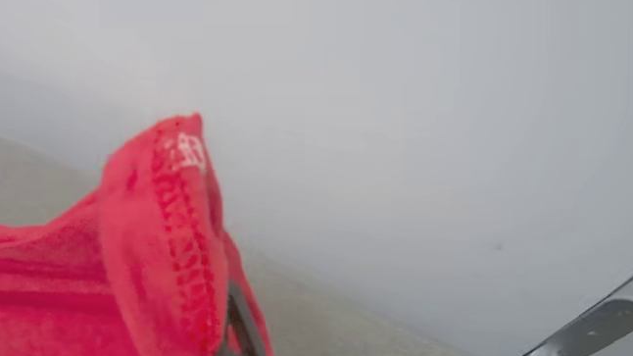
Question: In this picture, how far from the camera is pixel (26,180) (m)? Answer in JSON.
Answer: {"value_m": 0.386}

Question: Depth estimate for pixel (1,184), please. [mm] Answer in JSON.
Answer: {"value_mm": 376}

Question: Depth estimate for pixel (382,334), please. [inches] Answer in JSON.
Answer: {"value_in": 14.8}

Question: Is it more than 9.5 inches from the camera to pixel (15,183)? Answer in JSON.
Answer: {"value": true}

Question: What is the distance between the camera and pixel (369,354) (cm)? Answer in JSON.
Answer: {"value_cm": 36.2}

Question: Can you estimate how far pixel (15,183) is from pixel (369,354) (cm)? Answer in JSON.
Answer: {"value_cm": 32.7}

